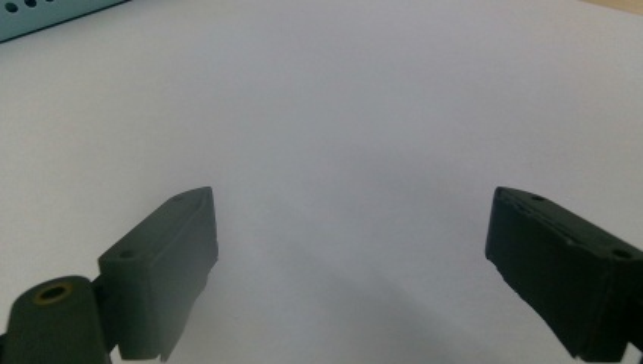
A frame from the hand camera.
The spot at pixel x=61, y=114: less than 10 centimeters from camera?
No
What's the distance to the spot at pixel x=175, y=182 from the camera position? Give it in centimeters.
18.3 centimeters
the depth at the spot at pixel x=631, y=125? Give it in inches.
7.9 inches
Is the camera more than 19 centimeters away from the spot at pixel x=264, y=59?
Yes
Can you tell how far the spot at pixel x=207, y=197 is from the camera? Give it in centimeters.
9.1 centimeters
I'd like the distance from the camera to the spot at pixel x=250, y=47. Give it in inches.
10.7 inches
